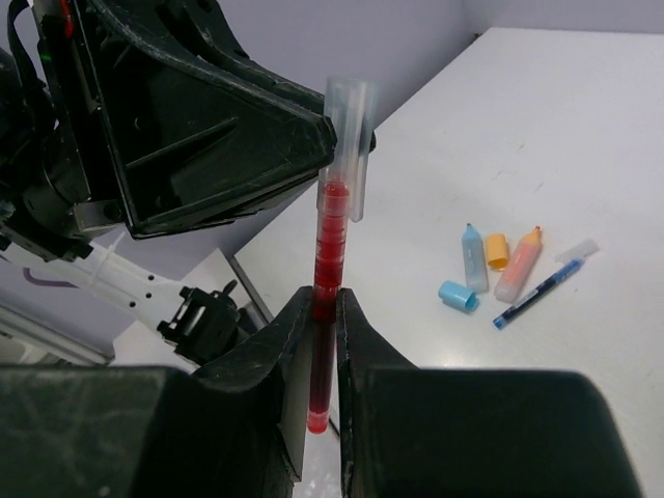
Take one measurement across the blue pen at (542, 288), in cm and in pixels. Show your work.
Actual size ≈ 12.0 cm
Opposite edges: (496, 325), (583, 258)
Size in the image = √((583 − 496)² + (325 − 258)²) = 110 px
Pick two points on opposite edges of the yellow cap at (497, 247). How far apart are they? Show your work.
Actual size ≈ 4.5 cm
Opposite edges: (496, 233), (499, 270)
Size in the image = √((499 − 496)² + (270 − 233)²) = 37 px
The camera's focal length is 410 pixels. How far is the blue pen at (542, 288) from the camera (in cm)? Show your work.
Distance from the camera = focal length × actual size ÷ size in the image = 410 × 12.0 ÷ 110 = 44.7 cm
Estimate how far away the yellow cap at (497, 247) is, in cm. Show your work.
Distance from the camera = focal length × actual size ÷ size in the image = 410 × 4.5 ÷ 37 = 49.9 cm
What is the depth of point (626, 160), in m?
0.485
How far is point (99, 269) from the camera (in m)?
0.447
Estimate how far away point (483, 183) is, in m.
0.575
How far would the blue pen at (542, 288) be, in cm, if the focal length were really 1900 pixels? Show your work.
Distance from the camera = focal length × actual size ÷ size in the image = 1900 × 12.0 ÷ 110 = 207.3 cm
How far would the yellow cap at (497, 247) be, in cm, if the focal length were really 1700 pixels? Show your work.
Distance from the camera = focal length × actual size ÷ size in the image = 1700 × 4.5 ÷ 37 = 206.8 cm
